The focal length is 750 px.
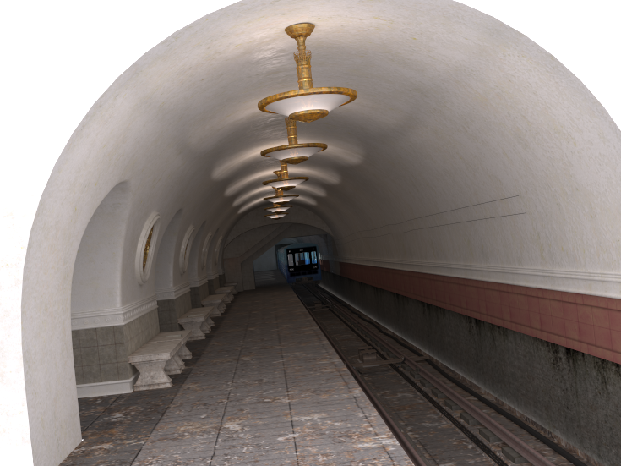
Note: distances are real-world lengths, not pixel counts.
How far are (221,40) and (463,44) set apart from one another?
234cm

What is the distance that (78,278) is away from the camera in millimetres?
10503

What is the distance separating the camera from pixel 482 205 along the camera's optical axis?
11343mm

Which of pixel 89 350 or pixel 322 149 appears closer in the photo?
pixel 89 350

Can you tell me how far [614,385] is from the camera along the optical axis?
26.6ft

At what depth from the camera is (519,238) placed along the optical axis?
33.6ft

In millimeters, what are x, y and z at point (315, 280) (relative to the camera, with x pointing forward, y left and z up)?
(46812, -307, -2959)

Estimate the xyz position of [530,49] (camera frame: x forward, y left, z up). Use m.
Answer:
(6.71, -1.92, 1.60)

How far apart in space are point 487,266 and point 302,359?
10.8ft

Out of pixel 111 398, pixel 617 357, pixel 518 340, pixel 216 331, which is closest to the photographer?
pixel 617 357

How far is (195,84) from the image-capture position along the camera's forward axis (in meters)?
8.31

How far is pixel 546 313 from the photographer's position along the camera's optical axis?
9632mm

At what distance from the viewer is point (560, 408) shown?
9726mm

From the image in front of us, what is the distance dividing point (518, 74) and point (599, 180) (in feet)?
4.25

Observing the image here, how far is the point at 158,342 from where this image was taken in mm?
12057

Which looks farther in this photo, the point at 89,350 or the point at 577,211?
the point at 89,350

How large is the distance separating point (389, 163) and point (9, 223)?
8182 millimetres

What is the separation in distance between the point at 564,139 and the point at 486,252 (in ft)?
14.6

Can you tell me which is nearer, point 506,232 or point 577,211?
point 577,211

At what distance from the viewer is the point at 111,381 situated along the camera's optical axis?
34.5ft

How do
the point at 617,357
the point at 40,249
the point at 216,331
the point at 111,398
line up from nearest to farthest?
1. the point at 40,249
2. the point at 617,357
3. the point at 111,398
4. the point at 216,331

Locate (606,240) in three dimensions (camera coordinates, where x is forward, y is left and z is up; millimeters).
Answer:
(7691, -2962, -79)

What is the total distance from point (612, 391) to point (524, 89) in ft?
11.1
